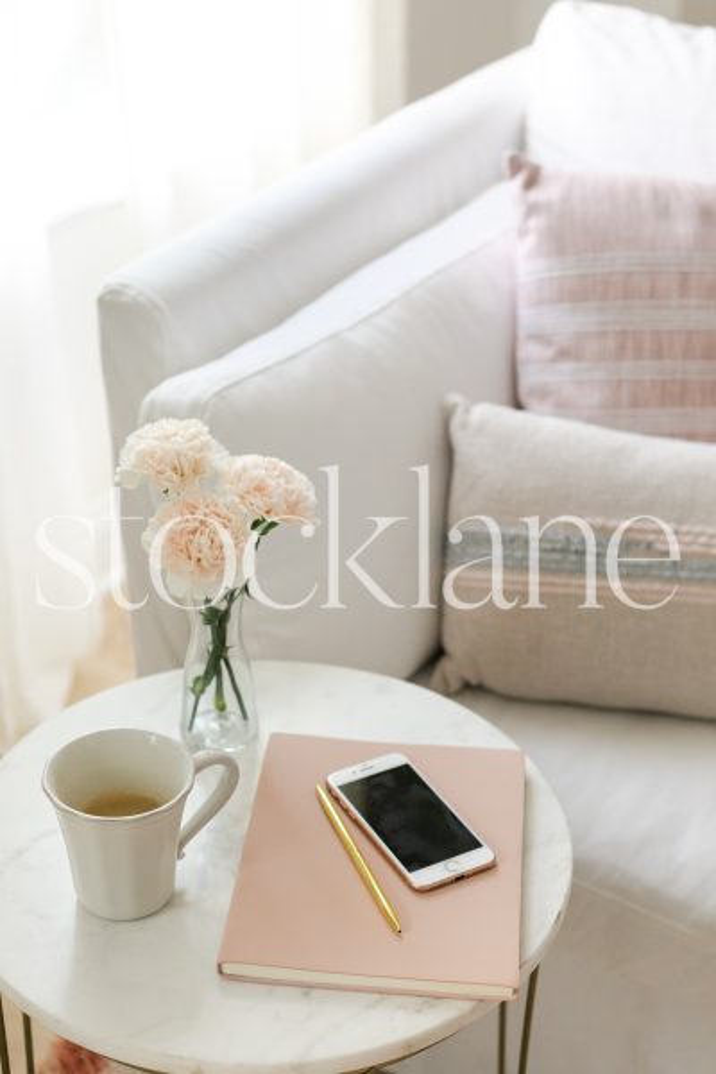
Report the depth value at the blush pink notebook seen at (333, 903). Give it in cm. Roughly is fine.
Approx. 144 cm.

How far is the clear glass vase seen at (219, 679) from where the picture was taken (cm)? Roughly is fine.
Approx. 154 cm.

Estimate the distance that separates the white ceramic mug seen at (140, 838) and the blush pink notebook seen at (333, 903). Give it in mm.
Approx. 141 mm.

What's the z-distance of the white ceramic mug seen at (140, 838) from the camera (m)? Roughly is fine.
Approx. 1.39 m.

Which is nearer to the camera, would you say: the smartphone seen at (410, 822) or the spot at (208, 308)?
The smartphone seen at (410, 822).

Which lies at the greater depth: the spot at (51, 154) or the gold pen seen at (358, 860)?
The spot at (51, 154).

